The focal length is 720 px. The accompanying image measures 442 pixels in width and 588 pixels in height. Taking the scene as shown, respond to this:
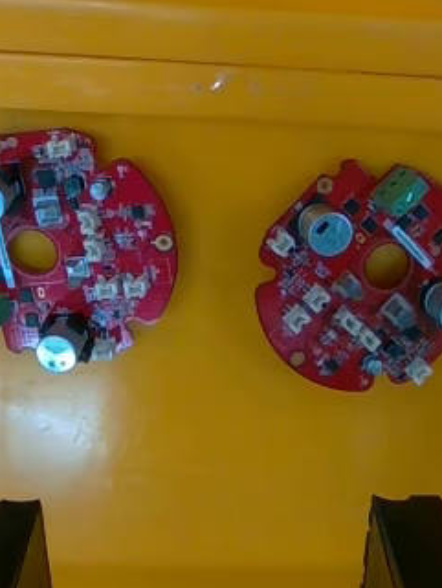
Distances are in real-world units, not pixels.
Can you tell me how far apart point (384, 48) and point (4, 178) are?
0.442 feet

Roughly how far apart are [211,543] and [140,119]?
201 mm

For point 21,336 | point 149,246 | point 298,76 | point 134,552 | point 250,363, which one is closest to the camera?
point 298,76

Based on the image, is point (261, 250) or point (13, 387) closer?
point (261, 250)

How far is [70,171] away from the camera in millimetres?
250

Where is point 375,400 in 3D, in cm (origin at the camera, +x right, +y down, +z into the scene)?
(6.6, 4.4, 31.8)

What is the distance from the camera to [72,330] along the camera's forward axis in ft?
0.888

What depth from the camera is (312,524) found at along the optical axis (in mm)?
349

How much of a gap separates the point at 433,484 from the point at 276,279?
0.137m

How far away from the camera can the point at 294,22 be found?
18.2 cm

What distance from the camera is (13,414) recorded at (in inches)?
12.19

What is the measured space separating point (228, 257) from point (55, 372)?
0.282 feet

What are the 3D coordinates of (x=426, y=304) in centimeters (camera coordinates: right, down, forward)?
(8.0, 0.4, 28.4)

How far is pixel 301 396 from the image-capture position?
0.315 metres

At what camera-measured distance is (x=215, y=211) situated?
27.2 centimetres

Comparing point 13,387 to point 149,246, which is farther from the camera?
point 13,387

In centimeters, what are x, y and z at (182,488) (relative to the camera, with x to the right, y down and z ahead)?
(-1.7, 8.4, 33.3)

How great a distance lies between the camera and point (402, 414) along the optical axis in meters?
0.323

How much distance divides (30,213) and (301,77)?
0.393 ft

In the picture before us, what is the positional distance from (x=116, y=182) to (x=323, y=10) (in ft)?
0.323

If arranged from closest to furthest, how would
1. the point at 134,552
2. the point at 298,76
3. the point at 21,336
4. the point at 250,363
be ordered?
the point at 298,76
the point at 21,336
the point at 250,363
the point at 134,552

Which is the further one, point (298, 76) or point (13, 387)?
point (13, 387)

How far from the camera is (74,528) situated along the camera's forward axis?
340 millimetres
